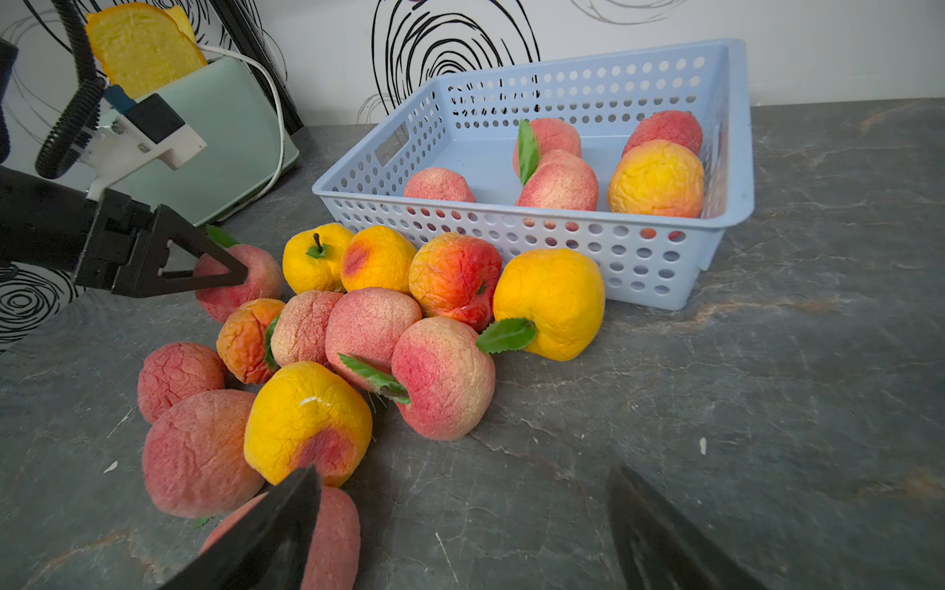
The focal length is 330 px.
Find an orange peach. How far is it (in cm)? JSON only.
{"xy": [240, 340], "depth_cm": 25.8}
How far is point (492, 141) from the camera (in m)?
0.46
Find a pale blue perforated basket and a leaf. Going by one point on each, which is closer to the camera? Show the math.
Pale blue perforated basket: pixel (454, 126), depth ~ 48.0 cm
Leaf: pixel (510, 335), depth ~ 20.5 cm
Depths: 20.5 < 48.0
Answer: leaf
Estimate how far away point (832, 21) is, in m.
0.34
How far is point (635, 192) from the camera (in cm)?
24.7
